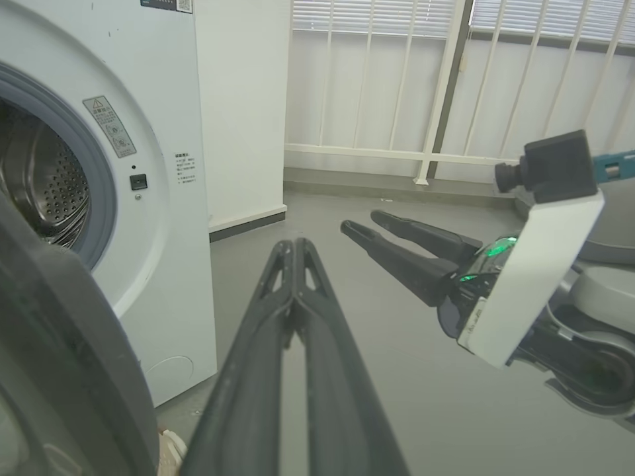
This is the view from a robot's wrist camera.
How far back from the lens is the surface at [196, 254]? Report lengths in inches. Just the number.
22
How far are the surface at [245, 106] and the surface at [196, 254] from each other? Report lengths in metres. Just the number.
0.78
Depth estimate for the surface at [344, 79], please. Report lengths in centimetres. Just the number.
175
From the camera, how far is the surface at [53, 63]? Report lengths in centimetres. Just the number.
34
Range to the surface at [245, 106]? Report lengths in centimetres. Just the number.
115
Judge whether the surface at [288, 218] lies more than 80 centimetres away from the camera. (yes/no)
yes
